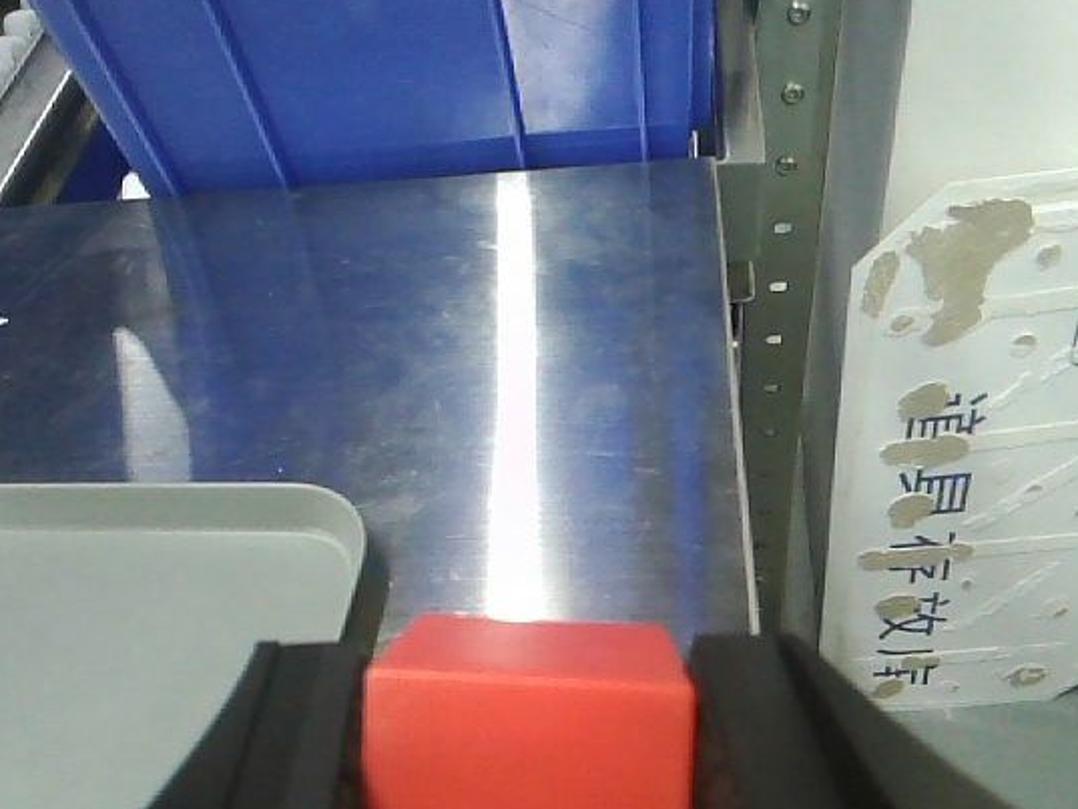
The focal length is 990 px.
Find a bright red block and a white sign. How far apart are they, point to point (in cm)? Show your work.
Bright red block: pixel (528, 771), depth ≈ 9.5 cm
White sign: pixel (1008, 432), depth ≈ 86.1 cm
Gap across the image ≈ 41.5 cm
Depth gap = 86.1 - 9.5 = 76.6 cm
Straight-line distance = sqrt(gap across the image^2 + depth gap^2) = sqrt(41.5^2 + 76.6^2) = 87.1 cm
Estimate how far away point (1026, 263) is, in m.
0.755
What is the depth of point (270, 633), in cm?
32.9
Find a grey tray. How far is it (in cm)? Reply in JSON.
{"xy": [83, 629], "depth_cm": 34.2}
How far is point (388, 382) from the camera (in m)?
0.414
